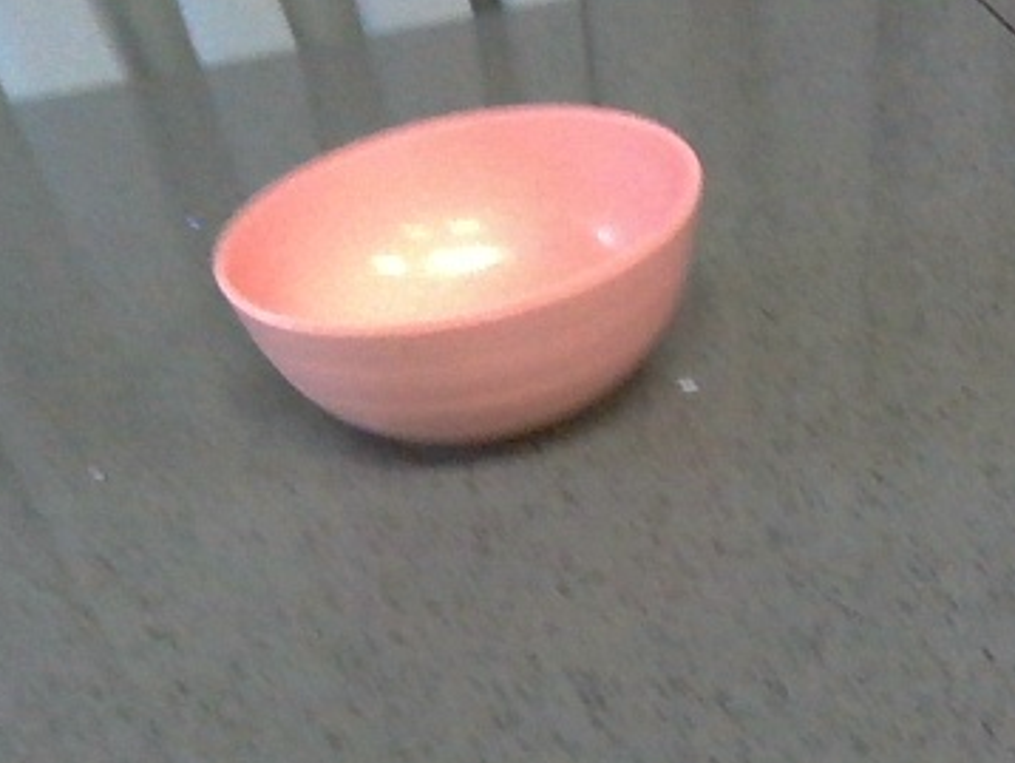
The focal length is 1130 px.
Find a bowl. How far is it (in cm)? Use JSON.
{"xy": [463, 273], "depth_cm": 37.3}
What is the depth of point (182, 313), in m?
0.418
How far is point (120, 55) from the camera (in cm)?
68.6
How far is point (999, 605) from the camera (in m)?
0.241
